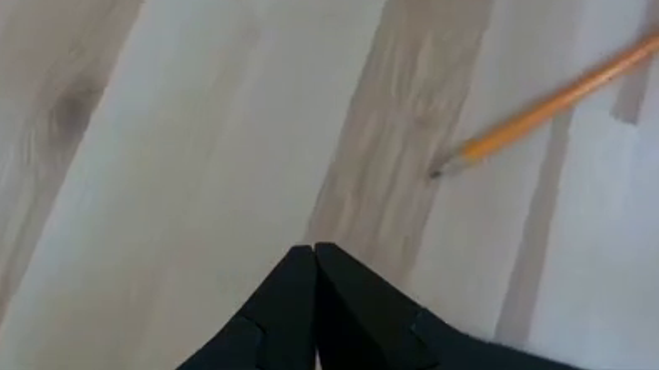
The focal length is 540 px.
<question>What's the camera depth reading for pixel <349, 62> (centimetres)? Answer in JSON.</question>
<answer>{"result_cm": 21.6}</answer>
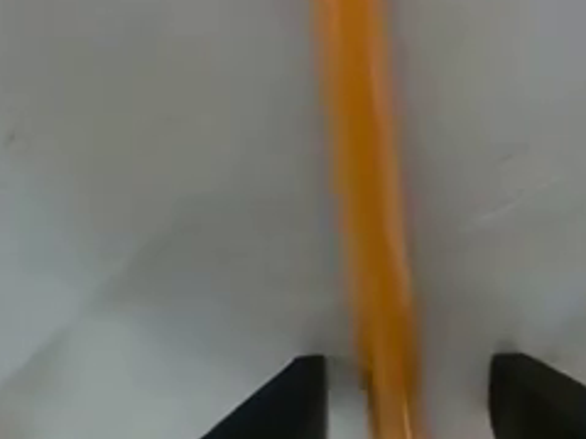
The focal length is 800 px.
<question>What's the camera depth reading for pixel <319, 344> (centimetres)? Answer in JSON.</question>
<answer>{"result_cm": 9.9}</answer>
